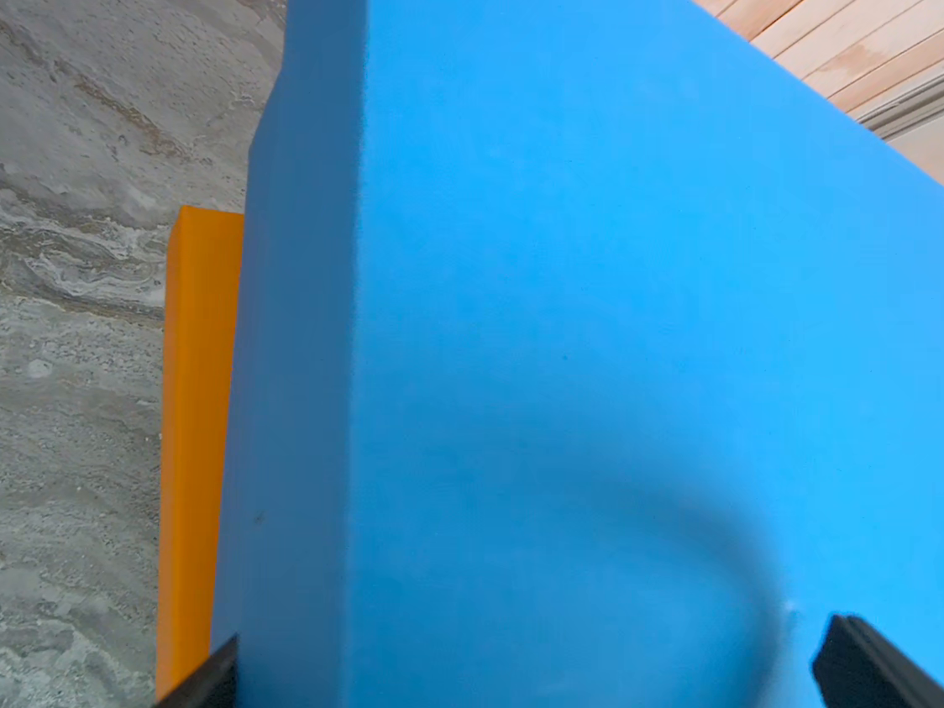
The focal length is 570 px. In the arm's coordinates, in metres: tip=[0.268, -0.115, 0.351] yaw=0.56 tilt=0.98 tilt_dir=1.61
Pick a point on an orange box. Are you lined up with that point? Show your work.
Orange box: at (208, 235)
Going straight down, the gripper lands at: (553, 643)
Gap right in the picture ≈ -0.056 m
Gap up in the picture ≈ 0.095 m
Picture right, in the arm's axes = (cos(yaw), sin(yaw)) = (cos(0.56), sin(0.56)) = (0.847, 0.531)
Picture up, in the arm's axes = (-sin(yaw), cos(yaw)) = (-0.531, 0.847)
Move = gap right × picture right + gap up × picture up = -0.056 × (0.847, 0.531) + 0.095 × (-0.531, 0.847) = (-0.098, 0.051) m
New position = tip + move = (0.268, -0.115) + (-0.098, 0.051) = (0.170, -0.064) m
Distance to move = √((-0.098)² + 0.051²) = 0.110 m
Lined up (within 0.02 m)? 0.110 ≥ 0.02, so no
